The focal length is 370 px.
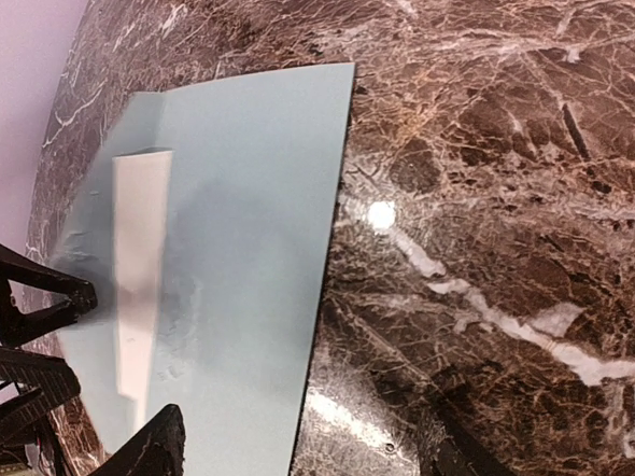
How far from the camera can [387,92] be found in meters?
0.114

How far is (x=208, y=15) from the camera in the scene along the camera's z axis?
0.188 meters

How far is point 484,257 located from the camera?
93mm

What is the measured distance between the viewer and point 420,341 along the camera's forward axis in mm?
101

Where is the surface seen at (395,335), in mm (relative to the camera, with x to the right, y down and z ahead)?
(23, 29, 106)

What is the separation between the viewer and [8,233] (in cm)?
45.4

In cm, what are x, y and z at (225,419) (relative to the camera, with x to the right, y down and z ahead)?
(-3.9, 7.8, 14.2)

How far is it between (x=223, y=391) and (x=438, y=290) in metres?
0.100

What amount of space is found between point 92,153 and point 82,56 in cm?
21.3

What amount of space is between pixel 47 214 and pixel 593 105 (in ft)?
1.668

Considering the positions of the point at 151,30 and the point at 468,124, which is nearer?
the point at 468,124

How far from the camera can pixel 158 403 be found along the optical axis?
0.564 feet

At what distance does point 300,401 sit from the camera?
122mm

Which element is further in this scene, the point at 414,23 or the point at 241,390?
the point at 241,390

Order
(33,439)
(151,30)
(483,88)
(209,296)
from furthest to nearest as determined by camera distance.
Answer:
1. (33,439)
2. (151,30)
3. (209,296)
4. (483,88)

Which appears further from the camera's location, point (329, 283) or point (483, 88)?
point (329, 283)

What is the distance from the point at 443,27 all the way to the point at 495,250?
0.073m

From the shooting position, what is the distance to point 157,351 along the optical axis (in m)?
0.174

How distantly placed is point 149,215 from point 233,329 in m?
0.093

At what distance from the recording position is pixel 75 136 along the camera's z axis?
0.327 meters

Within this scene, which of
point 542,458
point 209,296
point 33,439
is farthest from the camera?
point 33,439

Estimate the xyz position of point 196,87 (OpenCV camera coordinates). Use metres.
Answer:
(-0.065, -0.081, 0.181)

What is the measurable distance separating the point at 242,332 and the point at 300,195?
58 millimetres
